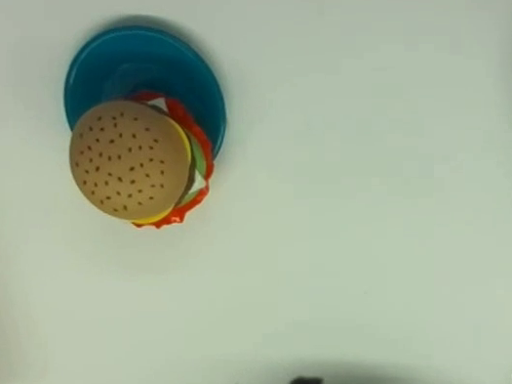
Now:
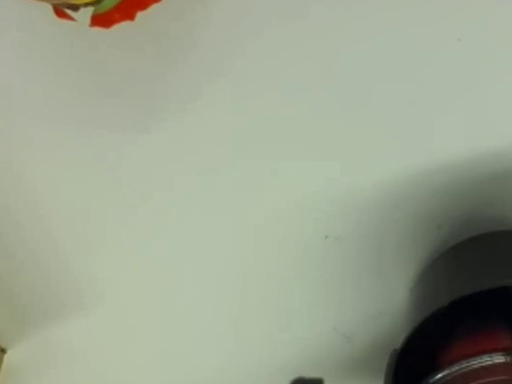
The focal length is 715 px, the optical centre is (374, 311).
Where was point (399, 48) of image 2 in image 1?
[325, 286]
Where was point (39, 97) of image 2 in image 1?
[60, 236]
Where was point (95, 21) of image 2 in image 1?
[130, 221]
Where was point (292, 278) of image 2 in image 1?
out of view
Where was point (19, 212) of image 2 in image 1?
[9, 303]
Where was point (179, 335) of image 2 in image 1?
out of view
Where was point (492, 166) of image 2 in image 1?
[363, 371]
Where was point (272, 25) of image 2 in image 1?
[246, 247]
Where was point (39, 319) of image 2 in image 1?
out of view
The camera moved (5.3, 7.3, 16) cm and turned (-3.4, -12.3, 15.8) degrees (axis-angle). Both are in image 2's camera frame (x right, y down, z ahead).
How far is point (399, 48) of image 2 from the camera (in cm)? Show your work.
In image 1: (325, 286)
Lens distortion: small
Corrected for the turn = (325, 286) rotated by (3.4, 12.3, -15.8) degrees = (467, 237)
Parallax in y = 237 - 48 = 189 px
Pixels from centre = 237 - 311 = -74 px
Depth = (focal length * move down - pixels from centre * move ahead) / parallax = (715 * 7.3 - (-74) * 16) / 189 = (5219.5 - (-1184)) / 189 = 6403.5 / 189 = 33.9 cm
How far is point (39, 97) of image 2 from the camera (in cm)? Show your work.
In image 1: (60, 236)
Lens distortion: small
Corrected for the turn = (60, 236) rotated by (3.4, 12.3, -15.8) degrees = (214, 263)
Parallax in x = 214 - 39 = 175 px
Pixels from centre = 214 - 374 = -160 px
Depth = (focal length * move right - pixels from centre * move ahead) / parallax = (715 * 5.3 - (-160) * 16) / 175 = (3789.5 - (-2560)) / 175 = 6349.5 / 175 = 36.3 cm
